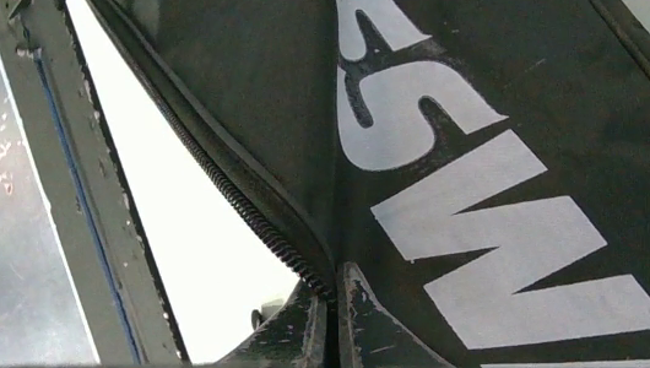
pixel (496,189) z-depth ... 24.7 centimetres
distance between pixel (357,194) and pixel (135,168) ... 23.4 centimetres
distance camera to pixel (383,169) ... 27.7 centimetres
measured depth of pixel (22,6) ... 50.2 centimetres
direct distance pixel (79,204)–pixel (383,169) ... 33.1 centimetres
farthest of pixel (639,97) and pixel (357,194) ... pixel (357,194)
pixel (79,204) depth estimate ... 48.6 centimetres
